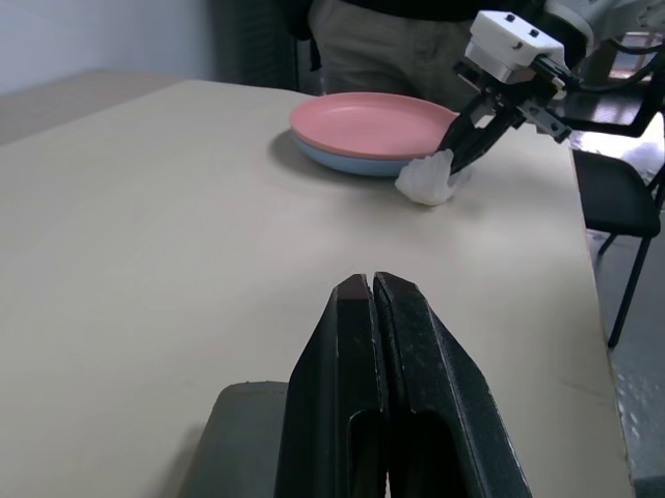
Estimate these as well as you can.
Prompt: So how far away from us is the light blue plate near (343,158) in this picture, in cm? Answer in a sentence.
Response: Looking through the camera, the light blue plate near (343,158) is about 37.0 cm away.

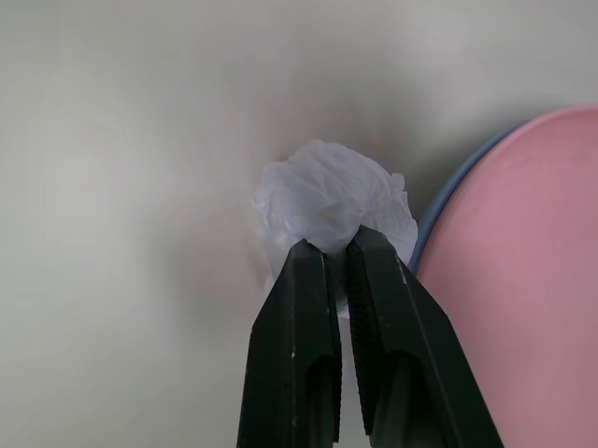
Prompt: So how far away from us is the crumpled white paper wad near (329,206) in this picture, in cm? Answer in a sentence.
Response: Looking through the camera, the crumpled white paper wad near (329,206) is about 8.6 cm away.

